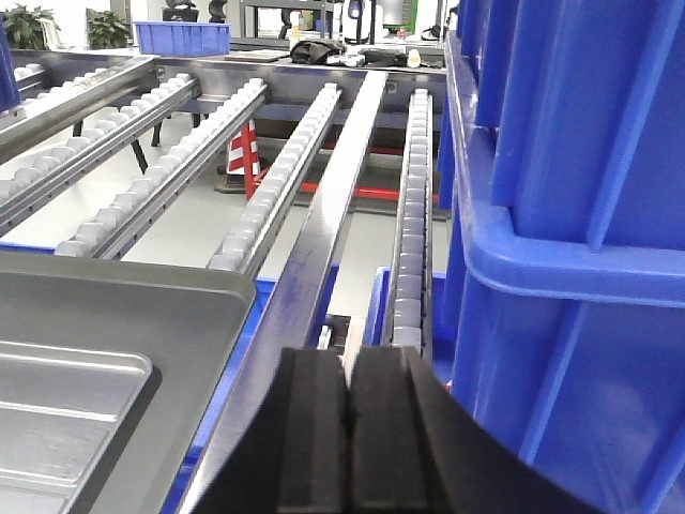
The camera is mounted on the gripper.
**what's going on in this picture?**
a dark gripper is over a metal frame with rows of rollers, with a grey tray on the left and big blue plastic bins on the right.

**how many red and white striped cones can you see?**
just one

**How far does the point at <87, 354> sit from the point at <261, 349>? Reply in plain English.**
They're about 12.1 centimetres apart.

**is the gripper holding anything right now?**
nothing that i can see

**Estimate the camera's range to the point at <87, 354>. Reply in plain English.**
Somewhere near 37.1 centimetres.

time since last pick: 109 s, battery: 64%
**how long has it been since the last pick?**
it's been 109 seconds since the last pick.

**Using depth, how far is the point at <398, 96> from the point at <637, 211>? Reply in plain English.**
Estimated: 103.6 centimetres.

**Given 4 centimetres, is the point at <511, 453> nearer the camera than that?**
no

